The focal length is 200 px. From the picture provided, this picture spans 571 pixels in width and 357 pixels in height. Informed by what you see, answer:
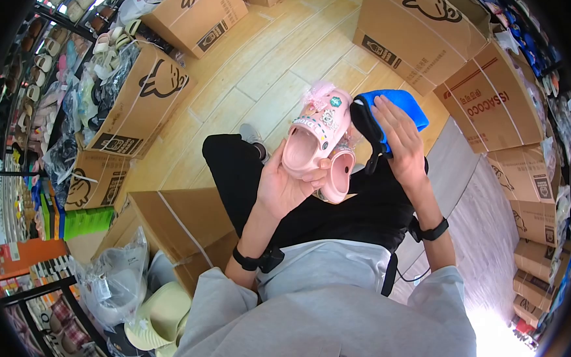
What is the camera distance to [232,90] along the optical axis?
1212mm

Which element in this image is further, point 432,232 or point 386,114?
point 432,232

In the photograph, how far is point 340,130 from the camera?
0.303 meters

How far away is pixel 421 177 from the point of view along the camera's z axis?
0.980 feet

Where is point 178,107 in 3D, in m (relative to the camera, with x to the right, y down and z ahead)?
(-0.769, -0.514, 1.233)

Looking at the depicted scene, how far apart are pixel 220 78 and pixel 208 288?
129.7cm

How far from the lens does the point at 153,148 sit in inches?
49.16

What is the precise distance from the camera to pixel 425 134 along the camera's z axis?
1.074m

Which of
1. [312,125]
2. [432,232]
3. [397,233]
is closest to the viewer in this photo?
[312,125]

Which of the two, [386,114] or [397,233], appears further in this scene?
[397,233]

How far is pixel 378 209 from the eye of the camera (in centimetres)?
53.9

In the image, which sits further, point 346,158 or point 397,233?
point 397,233

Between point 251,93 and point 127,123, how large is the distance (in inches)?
31.39

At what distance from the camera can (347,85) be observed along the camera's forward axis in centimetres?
109.0

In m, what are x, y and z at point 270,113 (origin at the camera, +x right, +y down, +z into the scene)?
(-0.086, -0.378, 1.123)

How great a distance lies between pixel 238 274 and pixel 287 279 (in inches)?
4.53

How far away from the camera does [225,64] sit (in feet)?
3.929

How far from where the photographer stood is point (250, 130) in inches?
43.30

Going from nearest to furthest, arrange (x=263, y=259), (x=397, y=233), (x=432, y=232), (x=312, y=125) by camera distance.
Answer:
(x=312, y=125) < (x=432, y=232) < (x=263, y=259) < (x=397, y=233)

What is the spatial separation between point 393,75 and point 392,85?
9.6 centimetres

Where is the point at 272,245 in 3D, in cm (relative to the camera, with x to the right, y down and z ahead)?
(-2.7, 14.7, 42.1)

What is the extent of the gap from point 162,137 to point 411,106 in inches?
59.22

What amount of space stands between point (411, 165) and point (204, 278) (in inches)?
17.75
